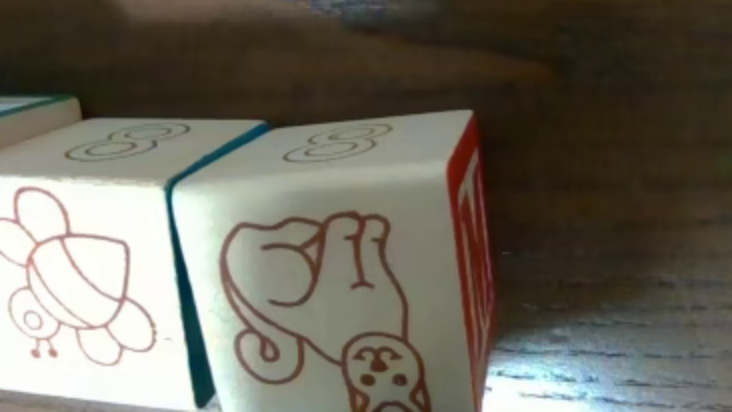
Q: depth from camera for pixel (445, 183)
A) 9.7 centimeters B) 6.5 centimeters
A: B
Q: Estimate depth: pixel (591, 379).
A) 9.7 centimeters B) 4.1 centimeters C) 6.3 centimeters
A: A
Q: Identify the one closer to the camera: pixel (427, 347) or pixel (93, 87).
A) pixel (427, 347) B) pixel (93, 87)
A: A
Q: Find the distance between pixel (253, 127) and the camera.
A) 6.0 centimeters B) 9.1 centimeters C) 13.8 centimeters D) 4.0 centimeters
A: B
